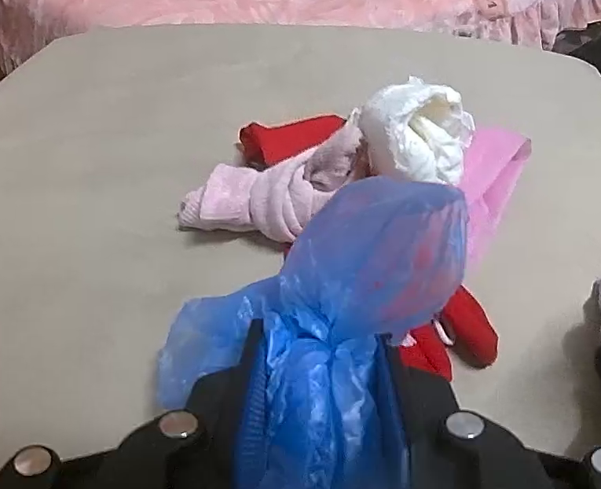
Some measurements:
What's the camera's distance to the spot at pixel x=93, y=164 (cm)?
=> 26.9
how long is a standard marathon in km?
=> About 42.2 km
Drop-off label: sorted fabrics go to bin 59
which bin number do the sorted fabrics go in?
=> Sorted fabrics go in bin 59.
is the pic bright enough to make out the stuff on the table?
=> Yes, the lighting is good enough to see the items clearly.
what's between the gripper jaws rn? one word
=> Bag
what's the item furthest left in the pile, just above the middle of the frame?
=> Rolled-up pale pink cloth
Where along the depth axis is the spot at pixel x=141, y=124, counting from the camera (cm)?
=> 30.1
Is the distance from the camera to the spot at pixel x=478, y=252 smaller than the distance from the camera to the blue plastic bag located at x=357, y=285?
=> No.
